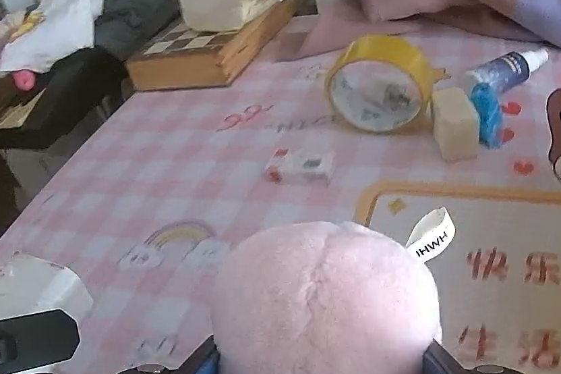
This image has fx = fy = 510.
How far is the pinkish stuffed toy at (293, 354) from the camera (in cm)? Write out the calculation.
Real span ~ 5.0 cm
Edges: (220, 354), (422, 354)
Apparent span = 422 - 220 = 202 px
Depth = focal length * real span / apparent span = 510 * 5.0 / 202 = 12.6 cm
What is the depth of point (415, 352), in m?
0.121
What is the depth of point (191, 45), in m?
0.577
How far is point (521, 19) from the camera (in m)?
0.512
